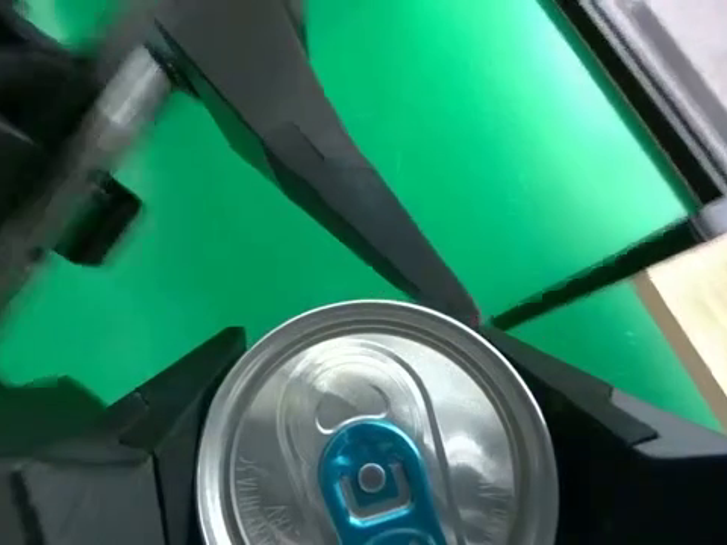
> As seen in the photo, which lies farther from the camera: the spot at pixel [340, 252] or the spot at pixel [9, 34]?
The spot at pixel [340, 252].
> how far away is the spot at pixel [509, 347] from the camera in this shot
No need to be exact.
10 cm.
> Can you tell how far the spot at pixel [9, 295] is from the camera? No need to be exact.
9 cm.
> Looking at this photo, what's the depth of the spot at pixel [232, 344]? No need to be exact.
9 cm.
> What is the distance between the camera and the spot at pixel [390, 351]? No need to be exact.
8 cm.
